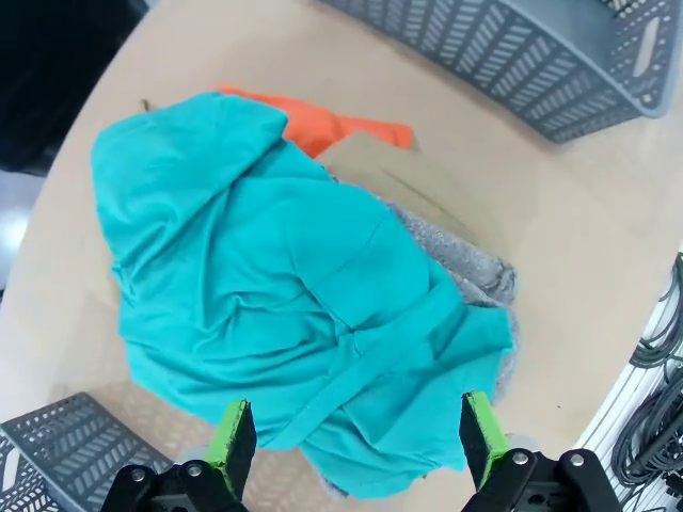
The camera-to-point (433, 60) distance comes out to twenty-nine centimetres.
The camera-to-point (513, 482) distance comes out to eight centimetres.
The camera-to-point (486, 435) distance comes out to ten centimetres.
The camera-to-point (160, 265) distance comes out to nineteen centimetres.
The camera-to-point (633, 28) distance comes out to twenty-four centimetres.
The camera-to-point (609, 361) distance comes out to thirty-one centimetres.
